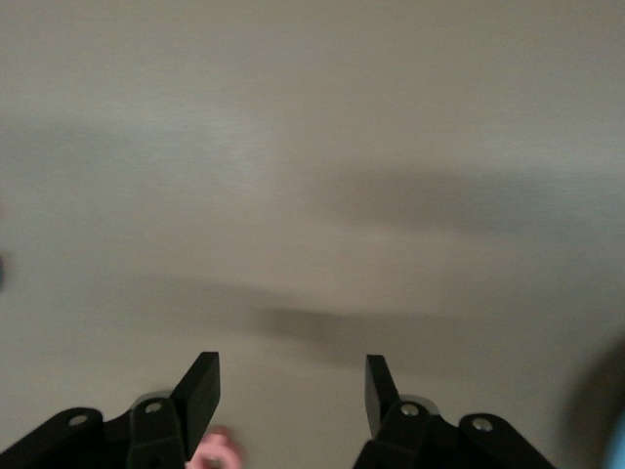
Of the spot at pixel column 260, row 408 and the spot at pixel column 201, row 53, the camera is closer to the spot at pixel column 201, row 53.
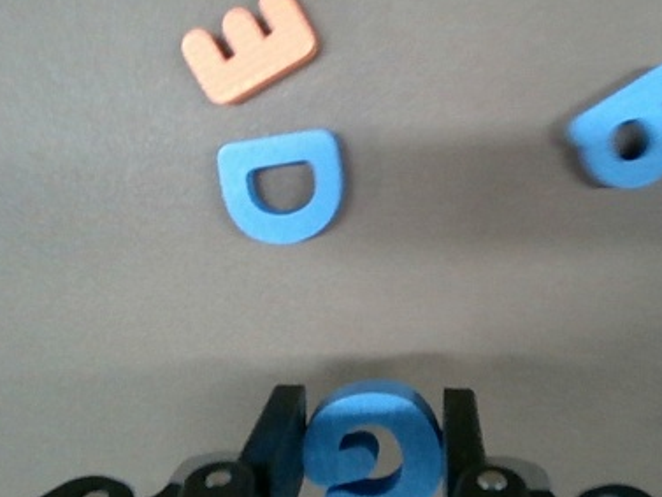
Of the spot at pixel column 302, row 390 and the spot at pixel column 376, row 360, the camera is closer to the spot at pixel column 302, row 390.
